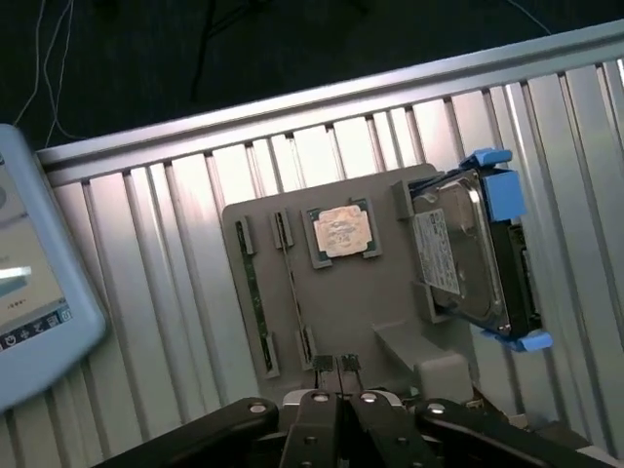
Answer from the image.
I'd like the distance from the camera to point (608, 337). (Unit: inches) It's about 15 in away.
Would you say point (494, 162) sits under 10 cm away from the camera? No.
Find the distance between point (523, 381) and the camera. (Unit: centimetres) Approximately 37 cm.
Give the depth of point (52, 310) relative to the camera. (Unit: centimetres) Maybe 33 cm.
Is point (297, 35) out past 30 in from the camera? Yes.
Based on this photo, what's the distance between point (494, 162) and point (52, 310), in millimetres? About 358 mm, straight-line.
